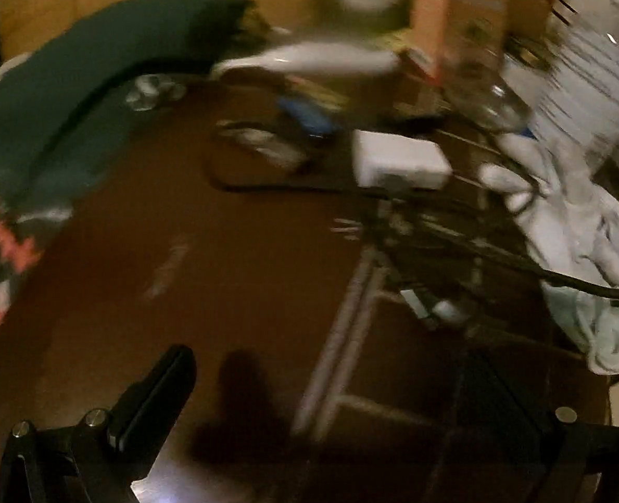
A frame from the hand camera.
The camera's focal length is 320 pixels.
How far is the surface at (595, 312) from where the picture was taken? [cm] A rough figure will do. 12cm
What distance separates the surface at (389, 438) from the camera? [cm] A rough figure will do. 11cm
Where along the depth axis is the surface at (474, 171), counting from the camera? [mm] 203mm
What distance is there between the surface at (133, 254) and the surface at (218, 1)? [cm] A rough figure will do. 31cm
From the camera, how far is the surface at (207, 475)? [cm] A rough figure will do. 10cm
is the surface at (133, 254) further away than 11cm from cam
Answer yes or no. yes
